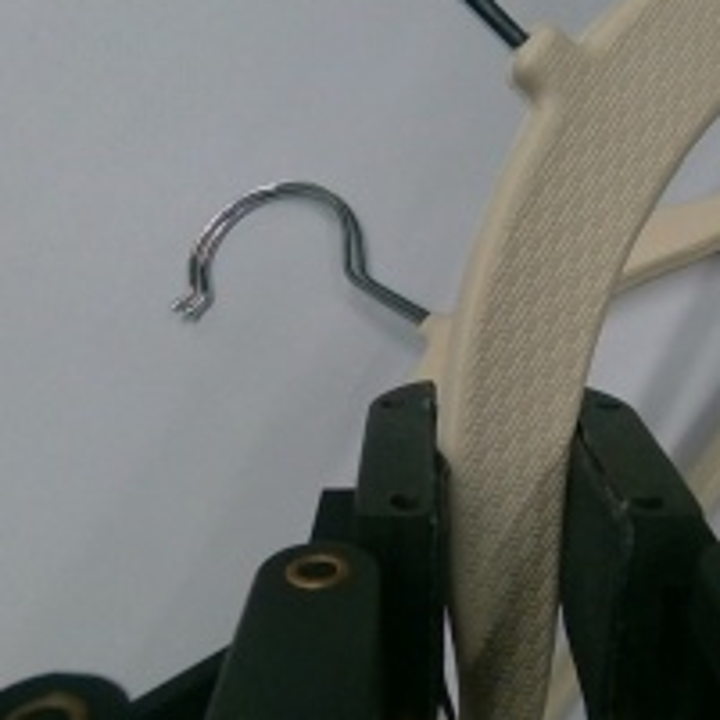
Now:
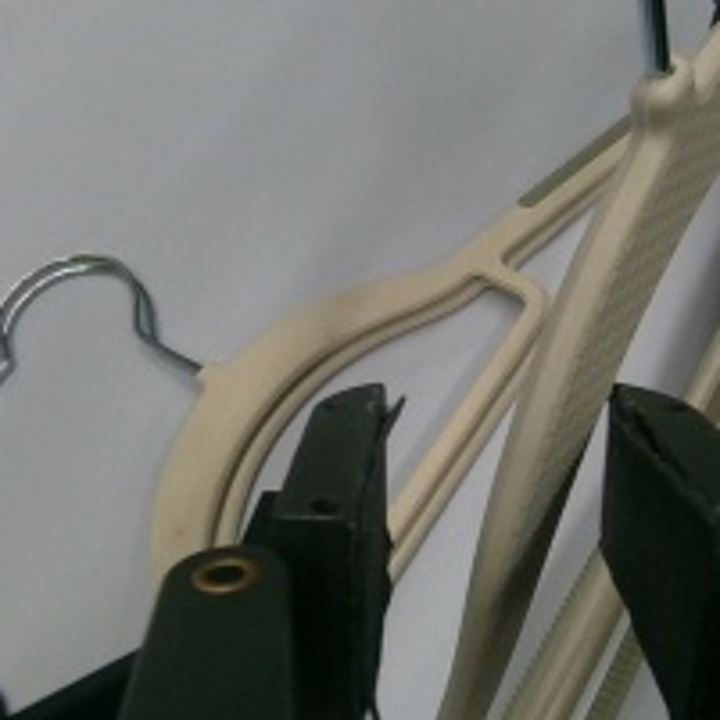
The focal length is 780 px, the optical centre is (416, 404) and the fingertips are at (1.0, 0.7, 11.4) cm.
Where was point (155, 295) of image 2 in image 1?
[369, 227]
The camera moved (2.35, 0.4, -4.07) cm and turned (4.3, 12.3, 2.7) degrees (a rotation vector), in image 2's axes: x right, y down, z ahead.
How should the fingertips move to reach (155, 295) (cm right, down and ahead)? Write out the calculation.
Same point in image 1: (369, 227)
Lens distortion: small
With the camera's turn undone = (369, 227) rotated by (-4.3, -12.3, -2.7) degrees = (191, 289)
Disparity in x = 191 - 155 = 36 px
Pixels from centre = 191 - 416 = -225 px
Depth = (focal length × move right - pixels from centre × move ahead) / disparity = (780 × 2.35 - (-225) × (-4.07)) / 36 = (1833 - 915.75) / 36 = 917.25 / 36 = 25.5 cm
Right of the camera = (x - centre x) × depth / focal length = (155 - 416) × 25.5 / 780 = -8.5 cm
Down from the camera = (y - centre y) × depth / focal length = (295 - 404) × 25.5 / 780 = -3.6 cm
Offset = (right, down, depth) - fingertips = (-8.5, -3.6, 25.5) - (1.0, 0.7, 11.4) = (-9.5, -4.3, 14.1) cm
Between the fingers? no
